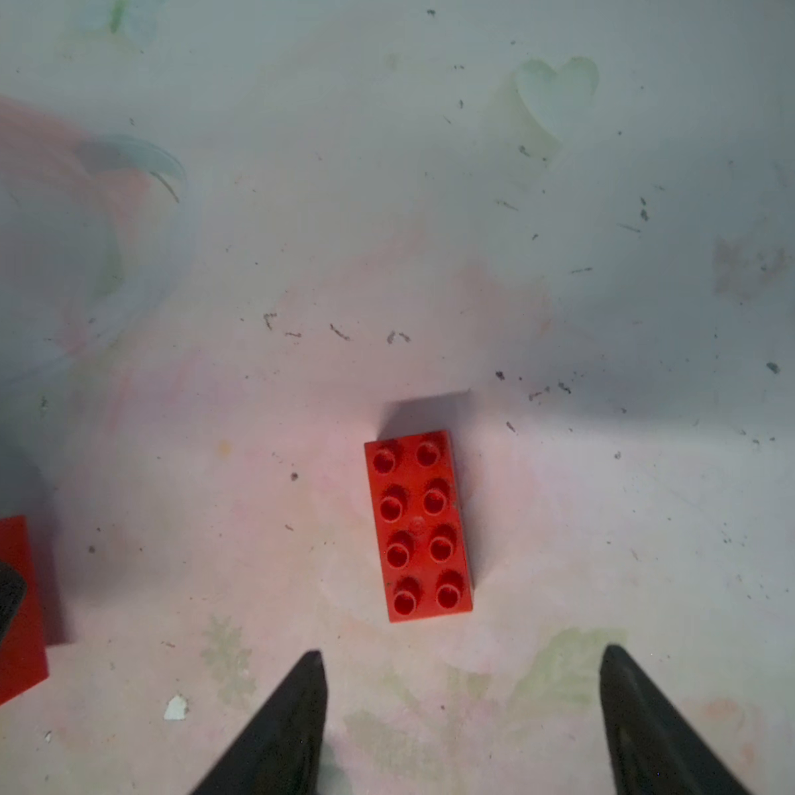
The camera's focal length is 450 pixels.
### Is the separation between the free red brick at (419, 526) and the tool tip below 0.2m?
Yes

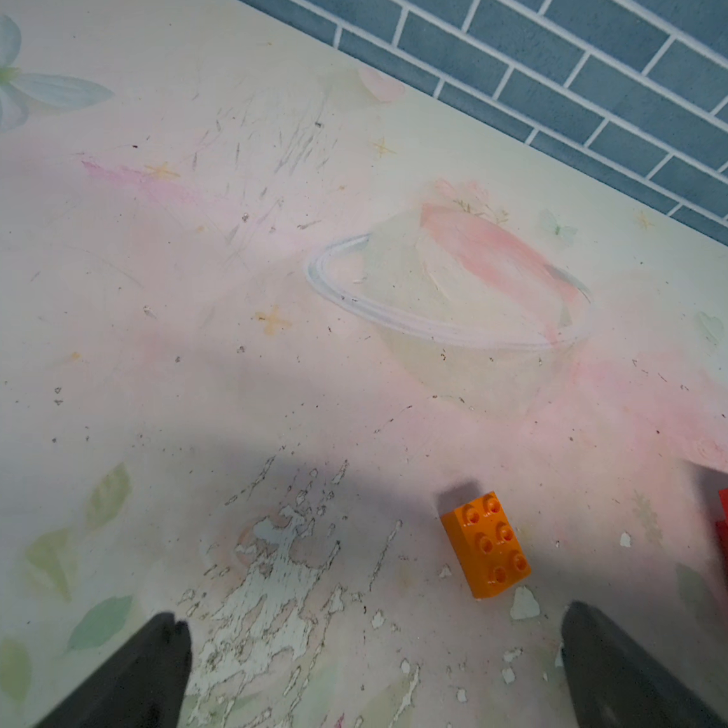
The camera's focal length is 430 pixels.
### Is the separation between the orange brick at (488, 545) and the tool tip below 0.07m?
No

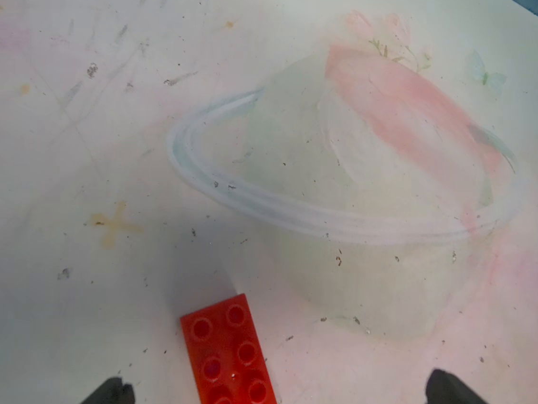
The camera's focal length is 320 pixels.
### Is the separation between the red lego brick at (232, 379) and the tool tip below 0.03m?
No

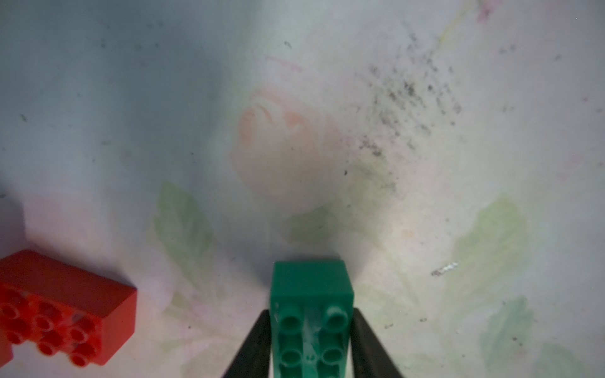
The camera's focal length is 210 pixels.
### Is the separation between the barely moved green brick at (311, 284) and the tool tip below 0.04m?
Yes

